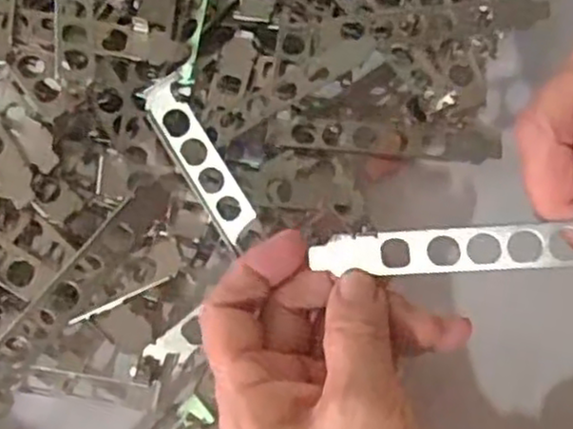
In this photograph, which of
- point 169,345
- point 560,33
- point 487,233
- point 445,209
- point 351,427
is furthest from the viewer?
point 560,33

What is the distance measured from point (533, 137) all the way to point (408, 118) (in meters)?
0.12

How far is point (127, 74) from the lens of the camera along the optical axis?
14.21 inches

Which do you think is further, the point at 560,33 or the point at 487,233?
the point at 560,33

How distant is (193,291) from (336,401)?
125 millimetres

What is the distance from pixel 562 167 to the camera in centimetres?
27.2

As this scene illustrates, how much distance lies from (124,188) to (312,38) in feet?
0.41

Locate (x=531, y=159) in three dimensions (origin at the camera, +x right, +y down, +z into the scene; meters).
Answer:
(0.093, -0.021, 0.276)

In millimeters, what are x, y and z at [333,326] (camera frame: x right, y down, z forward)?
(18, 42, 279)

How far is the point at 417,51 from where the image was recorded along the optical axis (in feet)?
1.25

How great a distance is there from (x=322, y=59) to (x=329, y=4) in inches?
1.41

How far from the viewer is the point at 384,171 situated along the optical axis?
376 millimetres

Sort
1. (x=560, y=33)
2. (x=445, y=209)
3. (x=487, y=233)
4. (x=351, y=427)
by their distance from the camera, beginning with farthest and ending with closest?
1. (x=560, y=33)
2. (x=445, y=209)
3. (x=487, y=233)
4. (x=351, y=427)

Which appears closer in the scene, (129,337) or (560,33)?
(129,337)

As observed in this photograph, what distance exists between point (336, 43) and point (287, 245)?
12.3 centimetres

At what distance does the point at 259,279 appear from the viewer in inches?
11.95

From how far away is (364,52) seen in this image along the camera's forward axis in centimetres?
36.8

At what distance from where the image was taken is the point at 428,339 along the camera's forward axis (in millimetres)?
291

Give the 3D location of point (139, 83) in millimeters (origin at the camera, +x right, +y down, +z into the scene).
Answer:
(-74, -66, 359)

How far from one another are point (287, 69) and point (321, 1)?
4.2cm

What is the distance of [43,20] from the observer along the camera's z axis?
361 millimetres

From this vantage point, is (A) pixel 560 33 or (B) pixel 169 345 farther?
(A) pixel 560 33

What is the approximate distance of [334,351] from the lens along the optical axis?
10.60 inches
